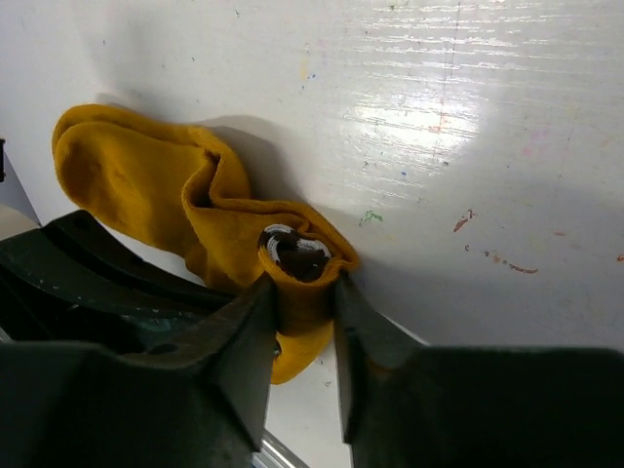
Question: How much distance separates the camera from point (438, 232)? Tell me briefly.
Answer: Estimated at 112 mm.

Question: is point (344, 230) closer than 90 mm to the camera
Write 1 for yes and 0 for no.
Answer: 0

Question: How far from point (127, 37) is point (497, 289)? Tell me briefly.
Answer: ~190 mm

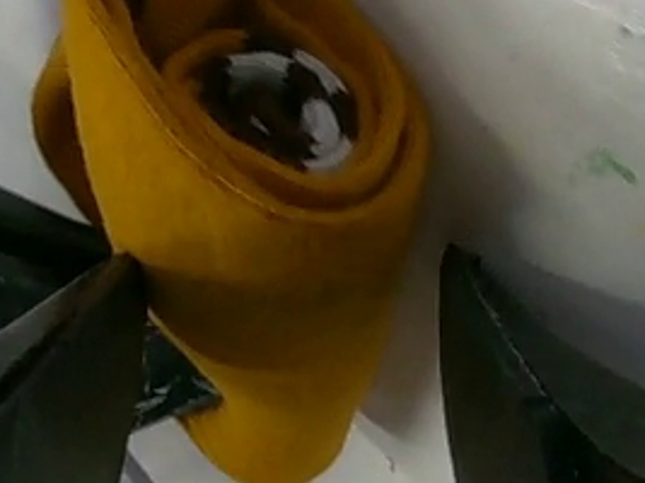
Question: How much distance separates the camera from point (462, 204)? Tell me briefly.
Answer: Estimated at 143 mm.

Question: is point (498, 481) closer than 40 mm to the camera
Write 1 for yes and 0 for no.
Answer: 0

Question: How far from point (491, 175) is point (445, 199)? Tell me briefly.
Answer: ~12 mm

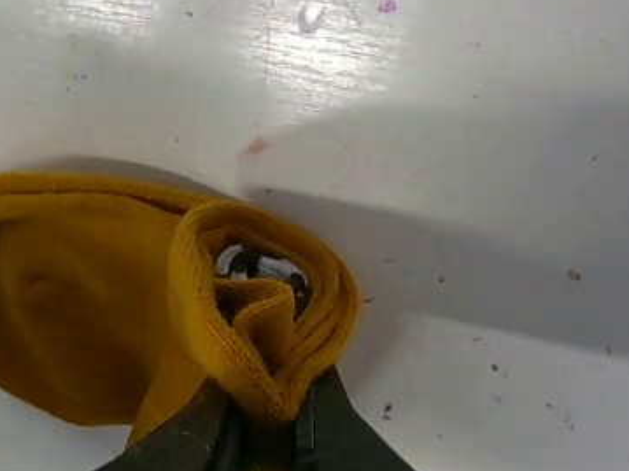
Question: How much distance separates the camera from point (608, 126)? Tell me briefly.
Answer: Estimated at 128 mm.

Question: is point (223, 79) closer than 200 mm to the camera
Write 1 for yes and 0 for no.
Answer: 1

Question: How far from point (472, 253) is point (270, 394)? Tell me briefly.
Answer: ~59 mm

